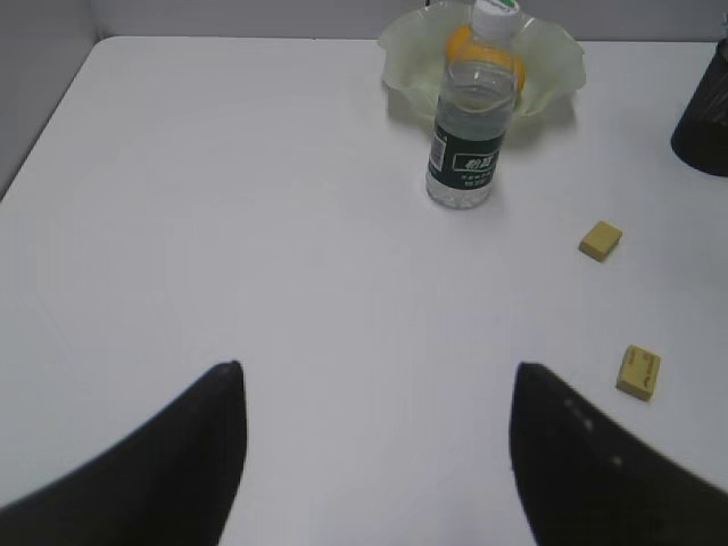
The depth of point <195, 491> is 3.6 inches.
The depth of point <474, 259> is 18.1 inches.
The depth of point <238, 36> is 27.1 inches.
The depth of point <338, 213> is 19.4 inches.
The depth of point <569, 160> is 21.5 inches.
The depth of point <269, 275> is 17.5 inches.
